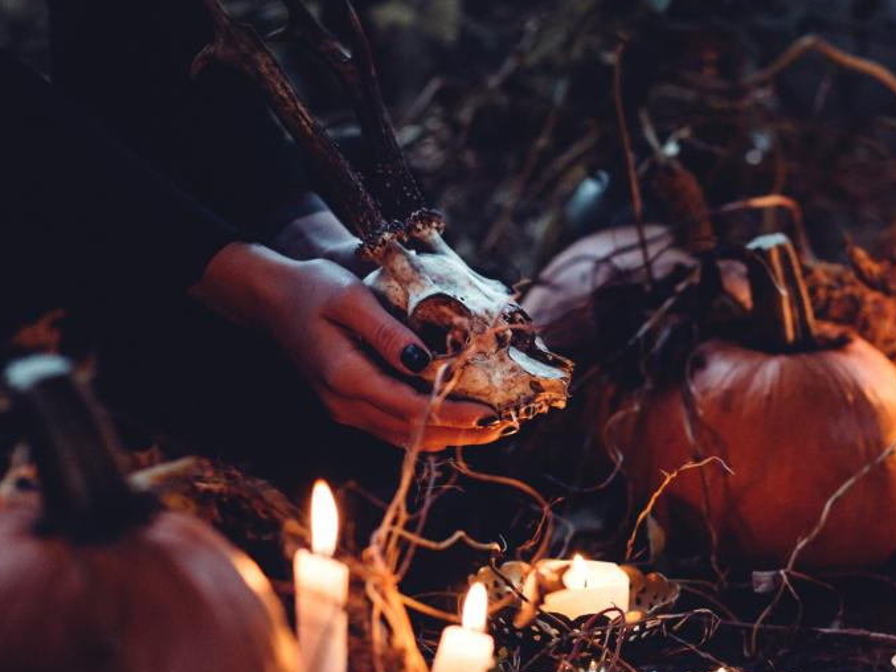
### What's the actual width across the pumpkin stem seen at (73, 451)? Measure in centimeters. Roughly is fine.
approx. 4 centimeters

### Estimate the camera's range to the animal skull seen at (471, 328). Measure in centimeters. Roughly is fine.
approx. 100 centimeters

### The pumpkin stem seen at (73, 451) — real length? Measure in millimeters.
approx. 85 millimeters

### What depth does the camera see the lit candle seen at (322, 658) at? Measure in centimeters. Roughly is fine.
approx. 81 centimeters

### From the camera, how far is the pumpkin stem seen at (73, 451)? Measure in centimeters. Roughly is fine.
approx. 75 centimeters

